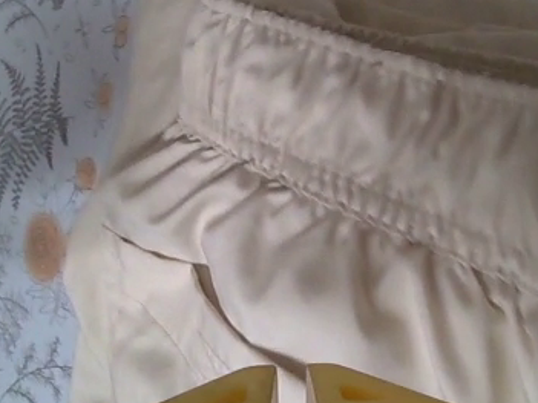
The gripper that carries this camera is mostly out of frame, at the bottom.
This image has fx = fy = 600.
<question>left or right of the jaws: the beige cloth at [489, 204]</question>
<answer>right</answer>
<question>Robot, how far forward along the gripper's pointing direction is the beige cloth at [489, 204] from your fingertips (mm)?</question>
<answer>48</answer>
